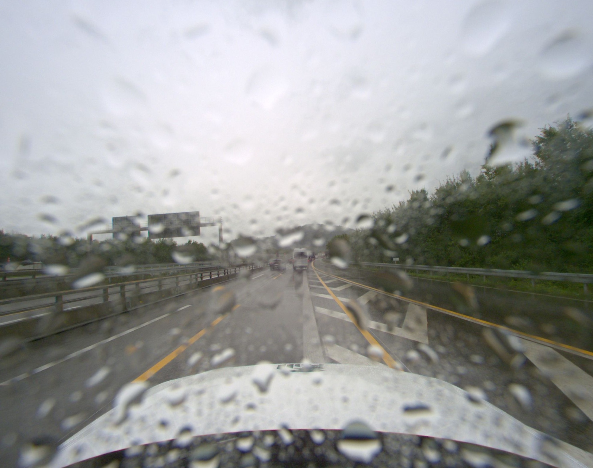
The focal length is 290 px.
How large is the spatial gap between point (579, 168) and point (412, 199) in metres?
13.5

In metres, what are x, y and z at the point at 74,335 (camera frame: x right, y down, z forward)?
(-4.99, 2.26, 6.31)

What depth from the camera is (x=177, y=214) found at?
5087cm

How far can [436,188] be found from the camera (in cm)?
2694

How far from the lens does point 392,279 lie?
25993 mm

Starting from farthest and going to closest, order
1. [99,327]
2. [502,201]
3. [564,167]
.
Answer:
[502,201], [564,167], [99,327]

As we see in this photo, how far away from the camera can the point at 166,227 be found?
49.4 metres

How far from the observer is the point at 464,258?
20876mm

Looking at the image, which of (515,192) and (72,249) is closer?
(515,192)

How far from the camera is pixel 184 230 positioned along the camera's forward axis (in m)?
50.2

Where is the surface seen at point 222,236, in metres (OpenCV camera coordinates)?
(-12.64, 0.52, 48.89)

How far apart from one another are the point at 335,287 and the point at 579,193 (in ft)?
47.6

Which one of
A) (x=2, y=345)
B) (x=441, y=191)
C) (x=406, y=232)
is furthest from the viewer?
(x=406, y=232)

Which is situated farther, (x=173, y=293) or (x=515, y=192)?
(x=515, y=192)

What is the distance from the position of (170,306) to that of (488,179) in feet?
69.4

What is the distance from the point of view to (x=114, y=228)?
50.8 m

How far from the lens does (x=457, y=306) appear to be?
8310mm

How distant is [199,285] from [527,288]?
49.2 ft

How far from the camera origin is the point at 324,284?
1557 cm

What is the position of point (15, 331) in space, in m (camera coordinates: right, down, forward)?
(-5.03, 1.73, 5.03)

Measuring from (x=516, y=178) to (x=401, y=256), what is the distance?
53.0 feet

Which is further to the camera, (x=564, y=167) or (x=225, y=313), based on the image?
(x=564, y=167)

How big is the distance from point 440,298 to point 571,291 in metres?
14.3
